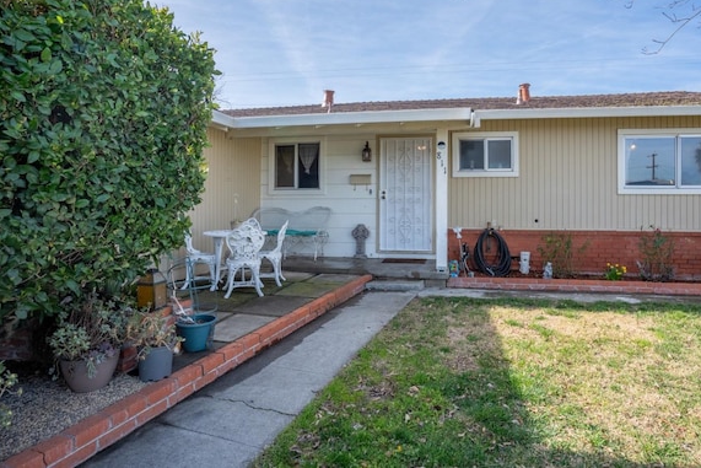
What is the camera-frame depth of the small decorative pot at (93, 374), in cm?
256.3
